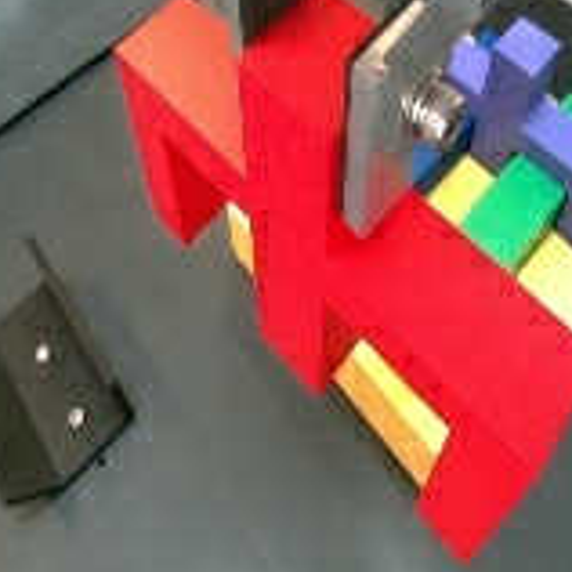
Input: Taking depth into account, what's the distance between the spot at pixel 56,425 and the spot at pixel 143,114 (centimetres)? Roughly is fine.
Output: 26 centimetres.
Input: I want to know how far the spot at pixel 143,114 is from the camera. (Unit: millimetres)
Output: 192 millimetres.
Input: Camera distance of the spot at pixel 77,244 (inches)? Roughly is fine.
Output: 18 inches.
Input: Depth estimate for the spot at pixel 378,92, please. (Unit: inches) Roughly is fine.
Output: 4 inches.
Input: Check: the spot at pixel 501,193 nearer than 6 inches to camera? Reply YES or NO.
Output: NO.
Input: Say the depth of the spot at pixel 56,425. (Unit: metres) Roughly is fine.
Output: 0.40 metres.
